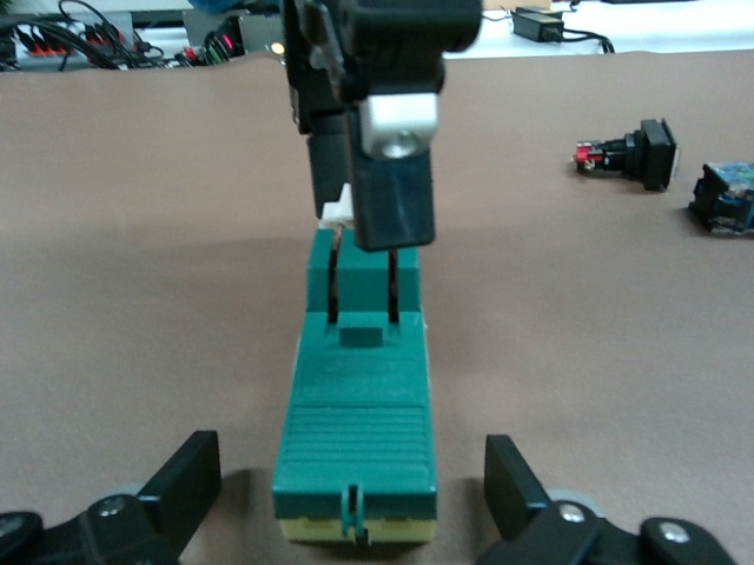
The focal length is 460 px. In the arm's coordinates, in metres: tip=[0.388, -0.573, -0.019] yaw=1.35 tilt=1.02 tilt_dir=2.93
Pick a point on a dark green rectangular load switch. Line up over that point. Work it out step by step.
Dark green rectangular load switch: at (355, 413)
Going straight down, the gripper lands at: (352, 460)
Error right in the image ≈ 0.003 m
Error up in the image ≈ -0.011 m (as if seen from straight overhead; perspective puts the point's pixel above the landing spot)
Image right, in the arm's axes = (cos(yaw), sin(yaw)) = (cos(1.35), sin(1.35)) = (0.219, 0.976)
Image up, in the arm's axes = (-sin(yaw), cos(yaw)) = (-0.976, 0.219)
Move = error right * image right + error up * image up = 0.003 * (0.219, 0.976) + (-0.011) * (-0.976, 0.219) = (0.011, 0.001) m
Target = tip + move = (0.388, -0.573) + (0.011, 0.001) = (0.399, -0.572) m
Distance to move = sqrt(0.011^2 + 0.001^2) = 0.011 m
Lined up to begin with (within 0.02 m)? 0.011 < 0.02, so yes
